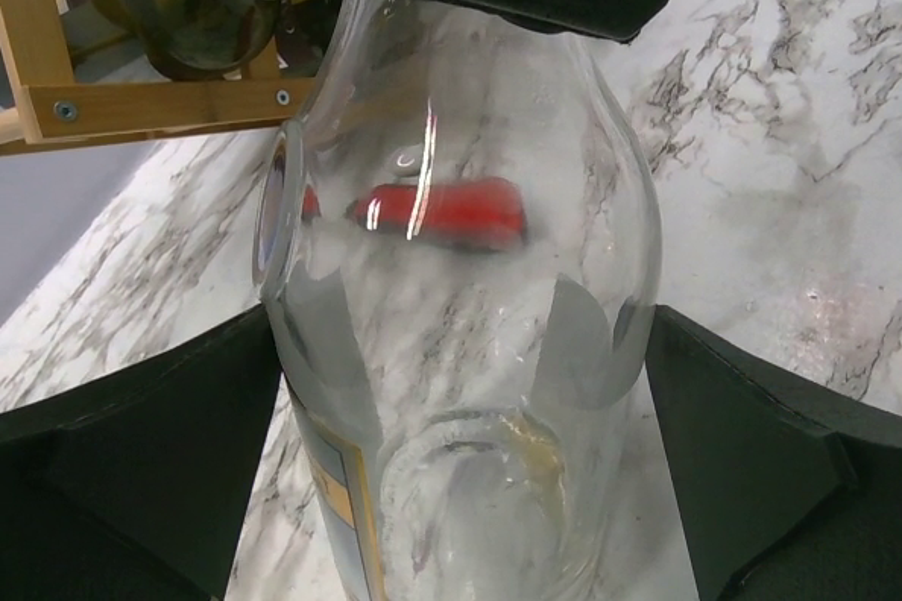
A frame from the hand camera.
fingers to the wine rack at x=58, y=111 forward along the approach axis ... 10.2 centimetres
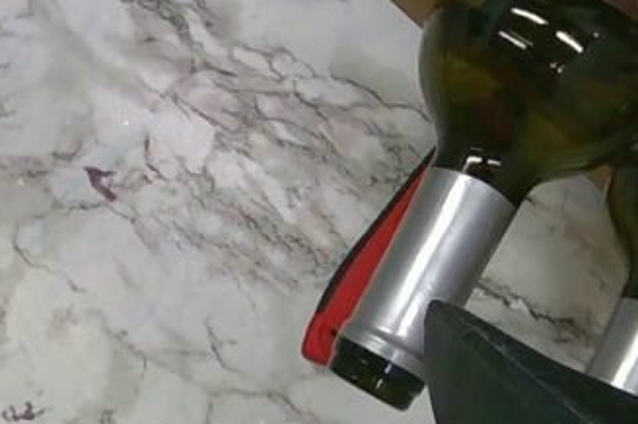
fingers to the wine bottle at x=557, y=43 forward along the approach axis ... 8.8 centimetres
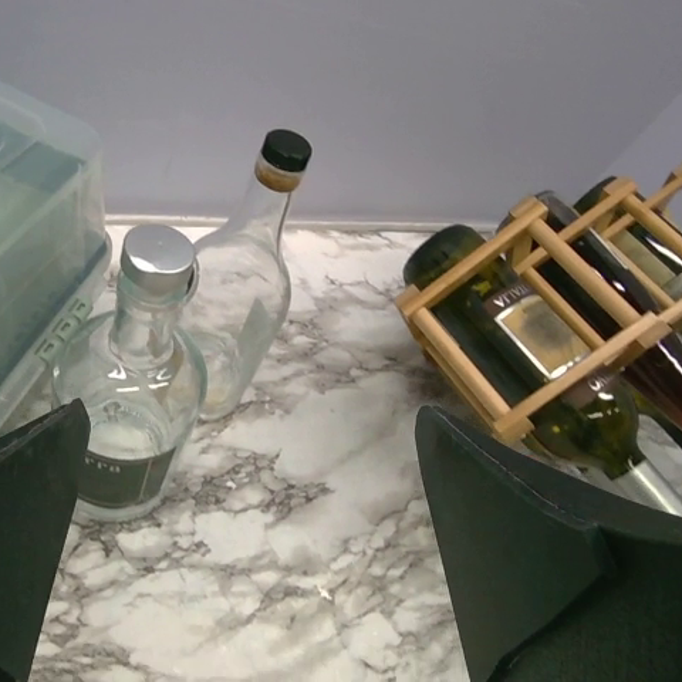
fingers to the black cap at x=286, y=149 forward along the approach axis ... 20.5 centimetres
